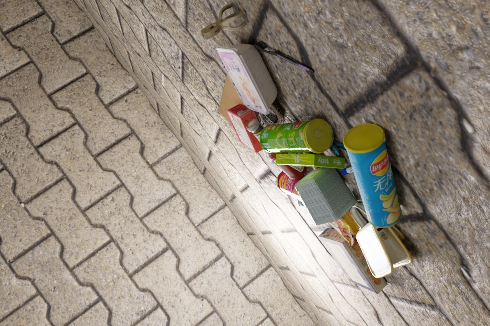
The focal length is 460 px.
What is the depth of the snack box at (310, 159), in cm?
103.5
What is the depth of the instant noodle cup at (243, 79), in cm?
107.6
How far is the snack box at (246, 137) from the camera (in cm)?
124.0
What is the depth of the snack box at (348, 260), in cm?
132.8
